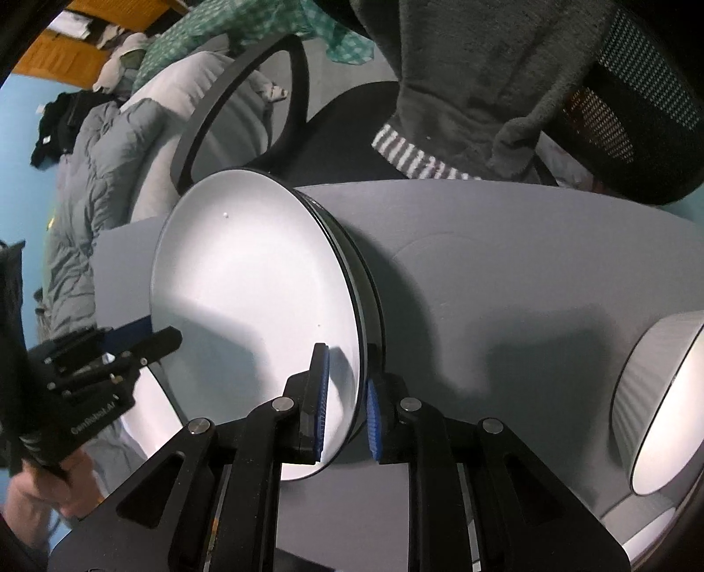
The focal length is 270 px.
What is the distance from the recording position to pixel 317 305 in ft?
0.42

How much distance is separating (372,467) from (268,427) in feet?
0.40

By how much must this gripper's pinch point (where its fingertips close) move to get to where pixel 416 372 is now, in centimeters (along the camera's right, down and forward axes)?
(3.8, 0.9, 0.5)

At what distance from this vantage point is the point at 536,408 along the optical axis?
111 mm

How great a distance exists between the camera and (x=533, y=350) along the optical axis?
0.366 feet

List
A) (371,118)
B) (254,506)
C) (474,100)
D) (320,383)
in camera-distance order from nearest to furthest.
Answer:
(254,506) < (320,383) < (474,100) < (371,118)

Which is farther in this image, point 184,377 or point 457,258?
point 184,377

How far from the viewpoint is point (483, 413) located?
0.403 feet

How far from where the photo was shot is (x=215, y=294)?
0.16 meters

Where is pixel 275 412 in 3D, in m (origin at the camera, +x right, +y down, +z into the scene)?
(-0.019, 0.037, 0.071)

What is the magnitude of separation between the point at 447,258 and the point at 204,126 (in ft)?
1.05

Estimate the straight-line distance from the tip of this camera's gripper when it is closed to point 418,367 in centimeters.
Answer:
4.0

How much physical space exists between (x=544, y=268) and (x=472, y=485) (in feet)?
0.35

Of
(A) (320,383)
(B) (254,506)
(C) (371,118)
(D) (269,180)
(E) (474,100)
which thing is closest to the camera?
(B) (254,506)

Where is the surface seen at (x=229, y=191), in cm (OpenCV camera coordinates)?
(-5.9, -4.9, 12.8)

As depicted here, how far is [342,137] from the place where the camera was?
0.35 meters

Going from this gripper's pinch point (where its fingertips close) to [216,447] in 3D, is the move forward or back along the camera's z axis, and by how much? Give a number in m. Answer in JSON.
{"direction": "back", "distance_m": 0.069}

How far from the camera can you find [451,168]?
291 millimetres

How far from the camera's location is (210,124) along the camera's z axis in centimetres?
26.9

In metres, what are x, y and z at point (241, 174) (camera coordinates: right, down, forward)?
(-0.049, -0.054, 0.118)

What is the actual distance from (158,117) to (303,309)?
0.75m

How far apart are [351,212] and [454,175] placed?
0.22 metres

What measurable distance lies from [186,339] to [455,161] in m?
0.33

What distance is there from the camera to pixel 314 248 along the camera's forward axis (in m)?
0.12

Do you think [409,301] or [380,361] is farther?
[409,301]

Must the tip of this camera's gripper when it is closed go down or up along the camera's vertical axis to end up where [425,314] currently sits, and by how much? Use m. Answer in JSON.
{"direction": "up", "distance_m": 0.022}

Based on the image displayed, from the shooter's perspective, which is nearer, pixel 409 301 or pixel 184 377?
pixel 409 301
